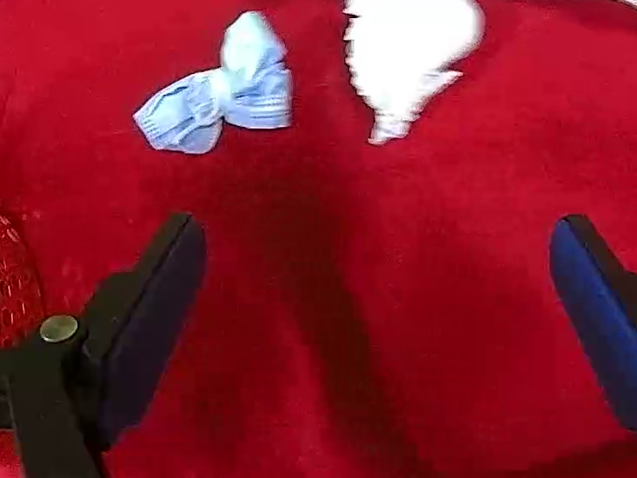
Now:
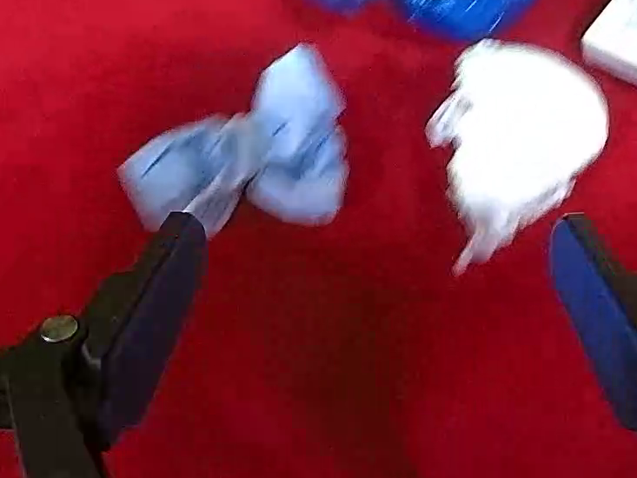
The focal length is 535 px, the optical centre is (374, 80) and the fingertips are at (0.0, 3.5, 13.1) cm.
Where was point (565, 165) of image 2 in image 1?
[438, 52]
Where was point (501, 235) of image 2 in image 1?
[402, 117]
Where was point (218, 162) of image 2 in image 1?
[199, 101]
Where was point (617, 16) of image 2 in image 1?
out of view
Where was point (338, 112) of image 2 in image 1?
[279, 50]
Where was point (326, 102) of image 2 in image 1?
[269, 44]
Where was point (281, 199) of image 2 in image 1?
[245, 118]
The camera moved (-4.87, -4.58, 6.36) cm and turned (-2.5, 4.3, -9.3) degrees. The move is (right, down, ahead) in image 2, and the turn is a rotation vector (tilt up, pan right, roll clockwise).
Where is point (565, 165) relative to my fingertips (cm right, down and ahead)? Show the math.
In image 1: (438, 52)
Lens distortion: small
Corrected for the turn = (438, 52) rotated by (2.5, -4.3, 9.3) degrees = (403, 36)
Parallax in x = 403 - 565 = -162 px
Pixels from centre = 403 - 374 = 29 px
Depth = (focal length * move right - pixels from centre * move ahead) / parallax = (535 * (-4.87) - 29 * 6.36) / (-162) = (-2605.45 - 184.44) / (-162) = -2789.89 / (-162) = 17.2 cm
Right of the camera ≈ 6.5 cm
Down from the camera ≈ 2.9 cm
Offset = (right, down, depth) - fingertips = (6.5, 2.9, 17.2) - (0.0, 3.5, 13.1) = (6.5, -0.6, 4.1) cm
Would the fingertips close on that exact spot? no
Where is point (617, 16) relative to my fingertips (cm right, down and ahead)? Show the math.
In image 1: out of view, so can't triangulate
Estimated depth ≈ 19.5 cm
Right of the camera ≈ 9.6 cm
Down from the camera ≈ -2.5 cm
Offset = (right, down, depth) - fingertips = (9.6, -2.5, 19.5) - (0.0, 3.5, 13.1) = (9.6, -6.0, 6.4) cm
Would the fingertips close on that exact spot? no
